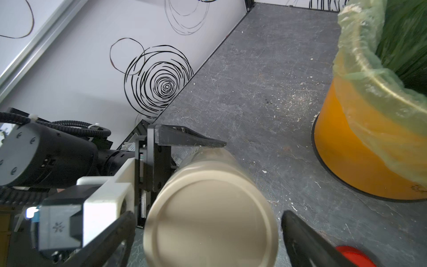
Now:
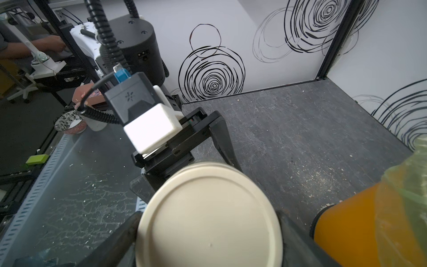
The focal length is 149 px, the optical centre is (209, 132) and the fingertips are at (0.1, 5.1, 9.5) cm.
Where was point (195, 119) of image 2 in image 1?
[143, 150]
